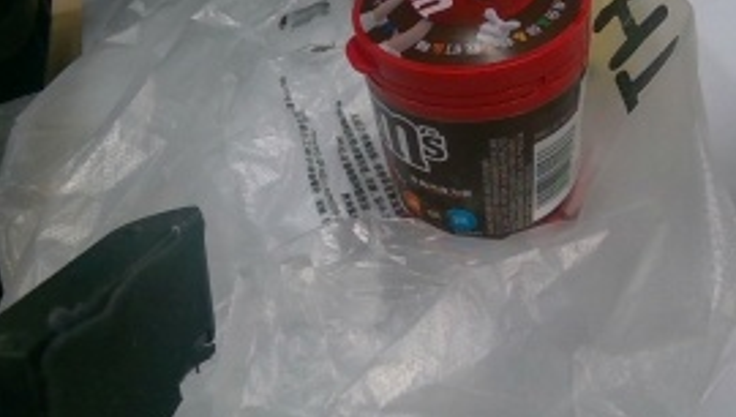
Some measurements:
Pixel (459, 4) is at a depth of 14.8 centimetres.
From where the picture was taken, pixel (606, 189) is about 16.3 centimetres away.
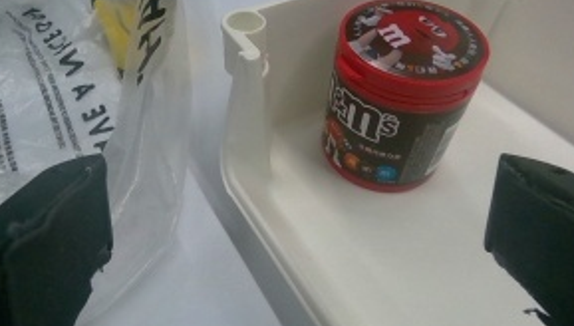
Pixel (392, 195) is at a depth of 22.5 centimetres.
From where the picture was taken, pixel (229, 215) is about 21.2 centimetres away.
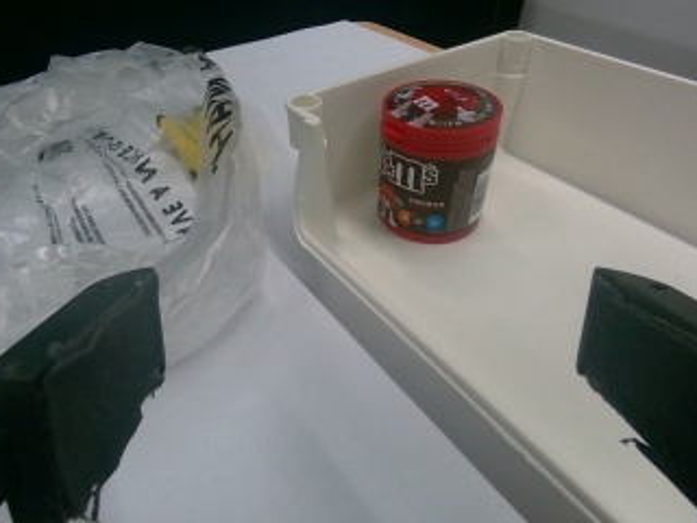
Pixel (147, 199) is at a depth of 31.5 centimetres.
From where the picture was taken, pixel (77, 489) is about 5.9 centimetres away.
